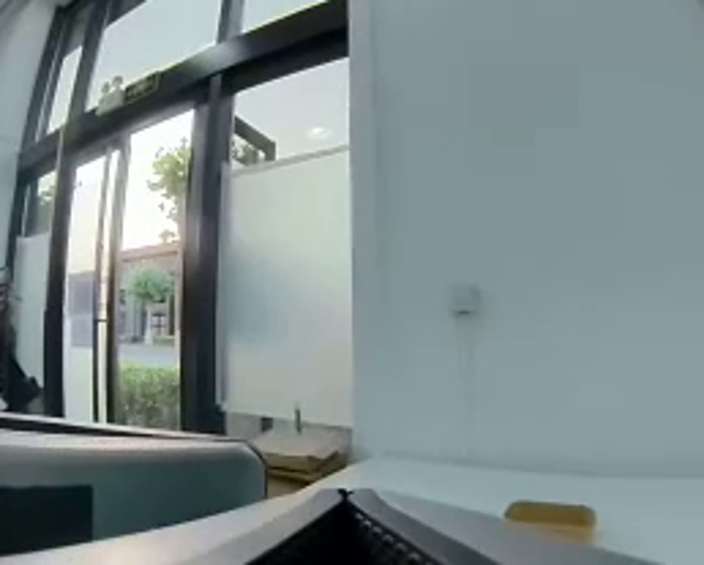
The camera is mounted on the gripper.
how much further is pixel (x=42, y=15) than pixel (x=320, y=457) from the cam
(in meters) Digits only.
2.25

how much further is pixel (x=388, y=326) than the container @ (x=552, y=519) from the cam
(in meters) Digits only.
0.63

how much further is pixel (x=23, y=312) than pixel (x=399, y=446) from the cam
(in meters) Digits only.
1.72

how much further is pixel (x=132, y=320) than pixel (x=315, y=64) from the cam
(in meters) Digits only.
0.37

Pixel (x=315, y=64) to the container @ (x=552, y=519), how far, in meters? Digits only.
2.13

How far off is pixel (x=42, y=15) from pixel (x=23, y=312), in meters? Digits only.
3.18

Tell me the distance between pixel (x=132, y=320) and pixel (x=399, y=446). (in meters) Digits only.
1.89

distance from pixel (x=320, y=457) to pixel (x=388, y=326), in meters? Digits only.
0.45

